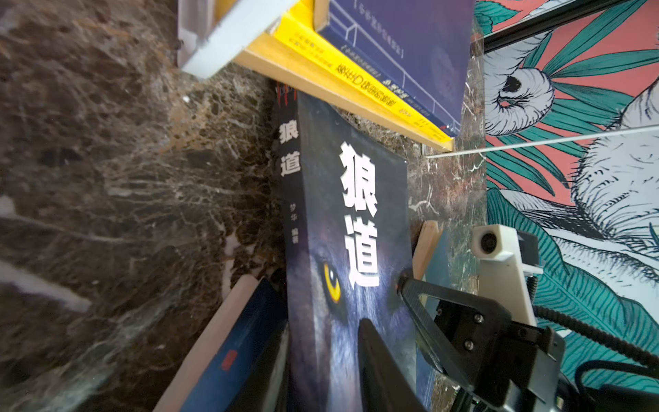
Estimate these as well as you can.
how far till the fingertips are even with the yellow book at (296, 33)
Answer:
It's 57 mm.
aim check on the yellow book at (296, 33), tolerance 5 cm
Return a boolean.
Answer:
False
